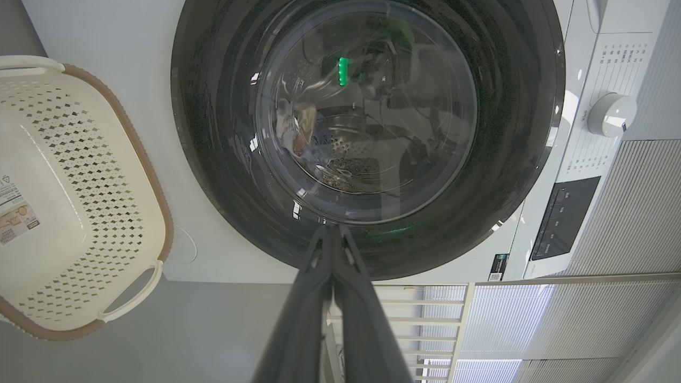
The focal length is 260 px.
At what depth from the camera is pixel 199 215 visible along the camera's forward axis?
45.0 cm

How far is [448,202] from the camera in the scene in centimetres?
37.2

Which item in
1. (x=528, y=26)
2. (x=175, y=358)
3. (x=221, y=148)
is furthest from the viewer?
(x=175, y=358)

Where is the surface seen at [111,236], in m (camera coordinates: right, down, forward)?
(-0.374, 0.073, 0.413)

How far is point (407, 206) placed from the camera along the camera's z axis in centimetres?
40.9

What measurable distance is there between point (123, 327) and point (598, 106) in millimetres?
826

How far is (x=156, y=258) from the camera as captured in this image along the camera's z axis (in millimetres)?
397

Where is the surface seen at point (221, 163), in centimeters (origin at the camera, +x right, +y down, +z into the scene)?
(-16.4, -3.9, 35.6)

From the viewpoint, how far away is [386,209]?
0.42m

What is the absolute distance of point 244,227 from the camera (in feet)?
1.29

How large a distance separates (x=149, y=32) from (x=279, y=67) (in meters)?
0.17

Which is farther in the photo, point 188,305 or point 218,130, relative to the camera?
point 188,305

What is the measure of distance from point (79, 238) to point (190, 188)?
19.1 centimetres

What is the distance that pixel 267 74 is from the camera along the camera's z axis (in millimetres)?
338

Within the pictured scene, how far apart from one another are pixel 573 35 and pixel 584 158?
0.16 meters

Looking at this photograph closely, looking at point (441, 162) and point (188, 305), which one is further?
point (188, 305)

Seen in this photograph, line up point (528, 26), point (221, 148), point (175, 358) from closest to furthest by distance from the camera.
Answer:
point (528, 26), point (221, 148), point (175, 358)

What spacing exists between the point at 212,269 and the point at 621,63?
0.70 metres

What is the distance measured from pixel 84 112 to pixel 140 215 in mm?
167

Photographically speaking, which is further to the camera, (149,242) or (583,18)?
(149,242)

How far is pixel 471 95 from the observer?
1.050ft

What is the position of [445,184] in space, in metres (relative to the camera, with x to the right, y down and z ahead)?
(0.149, -0.010, 0.375)

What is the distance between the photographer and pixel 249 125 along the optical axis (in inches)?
14.03
